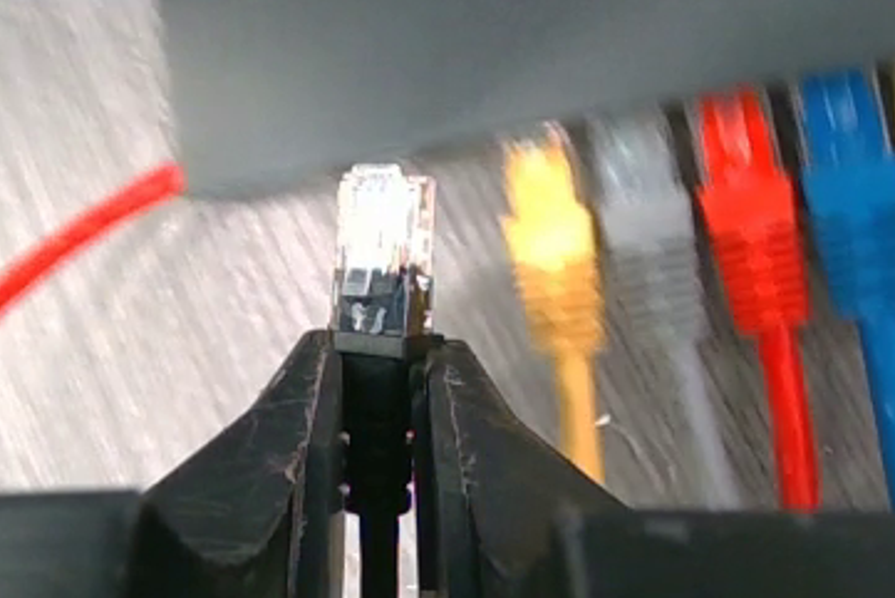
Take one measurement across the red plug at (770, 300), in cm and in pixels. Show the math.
Physical span ≈ 1.1 cm
Edge pixels: (731, 311), (805, 291)
Apparent span = √((805 - 731)² + (311 - 291)²) = 77 px
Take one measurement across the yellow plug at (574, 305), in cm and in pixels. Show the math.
Physical span ≈ 1.1 cm
Edge pixels: (529, 317), (602, 299)
Apparent span = √((602 - 529)² + (317 - 299)²) = 75 px
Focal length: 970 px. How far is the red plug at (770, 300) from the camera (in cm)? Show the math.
Depth = focal length × physical span / apparent span = 970 × 1.1 / 77 = 13.9 cm
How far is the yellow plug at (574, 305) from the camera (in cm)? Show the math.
Depth = focal length × physical span / apparent span = 970 × 1.1 / 75 = 14.2 cm
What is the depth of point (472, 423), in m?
0.104
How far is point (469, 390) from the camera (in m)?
0.117
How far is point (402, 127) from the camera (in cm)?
15.2
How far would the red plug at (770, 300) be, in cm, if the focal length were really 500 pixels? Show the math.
Depth = focal length × physical span / apparent span = 500 × 1.1 / 77 = 7.1 cm
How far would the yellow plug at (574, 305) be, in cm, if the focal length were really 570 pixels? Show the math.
Depth = focal length × physical span / apparent span = 570 × 1.1 / 75 = 8.4 cm
